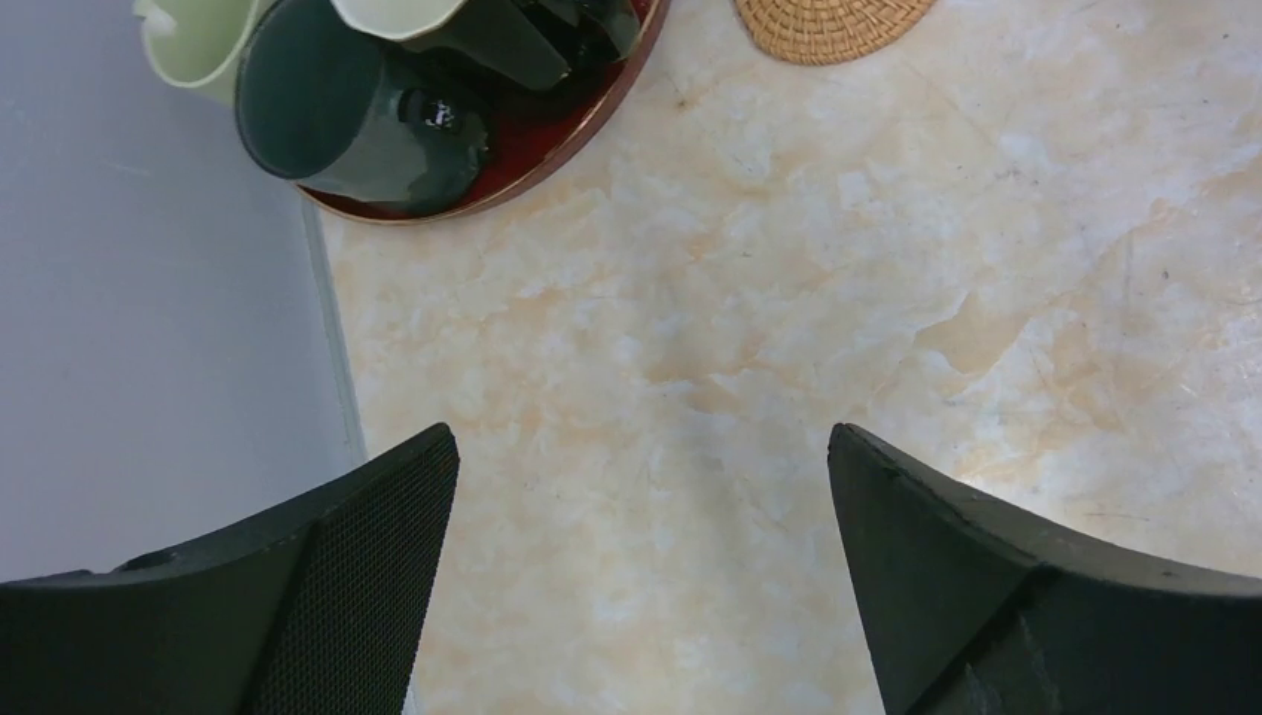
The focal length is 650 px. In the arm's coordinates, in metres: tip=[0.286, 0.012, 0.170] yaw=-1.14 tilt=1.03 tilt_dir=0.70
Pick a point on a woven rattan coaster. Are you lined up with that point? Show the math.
Woven rattan coaster: pixel (808, 30)
Spot straight below the gripper: (776, 433)
Offset right in the picture ≈ 0.020 m
Offset up in the picture ≈ 0.182 m
Picture right, in the arm's axes = (cos(yaw), sin(yaw)) = (cos(-1.14), sin(-1.14)) = (0.418, -0.909)
Picture up, in the arm's axes = (-sin(yaw), cos(yaw)) = (0.909, 0.418)
Move = offset right × picture right + offset up × picture up = 0.020 × (0.418, -0.909) + 0.182 × (0.909, 0.418) = (0.174, 0.058) m
Target = tip + move = (0.286, 0.012) + (0.174, 0.058) = (0.460, 0.070) m
Distance to move = √(0.174² + 0.058²) = 0.183 m
Lined up (within 0.02 m)? 0.183 ≥ 0.02, so no
